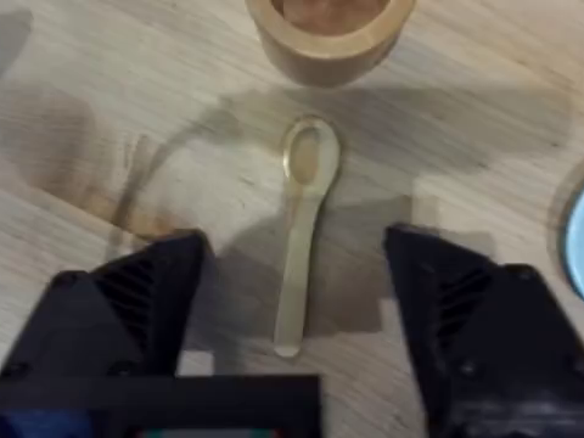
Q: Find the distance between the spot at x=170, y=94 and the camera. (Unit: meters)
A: 0.201 meters.
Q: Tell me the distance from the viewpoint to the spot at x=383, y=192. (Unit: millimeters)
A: 203 millimeters.
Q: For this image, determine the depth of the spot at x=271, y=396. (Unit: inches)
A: 3.9 inches.
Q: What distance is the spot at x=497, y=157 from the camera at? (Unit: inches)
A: 7.8 inches.
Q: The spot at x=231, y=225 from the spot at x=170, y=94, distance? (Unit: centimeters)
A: 6.6 centimeters.
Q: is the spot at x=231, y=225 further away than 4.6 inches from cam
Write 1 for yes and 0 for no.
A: 1
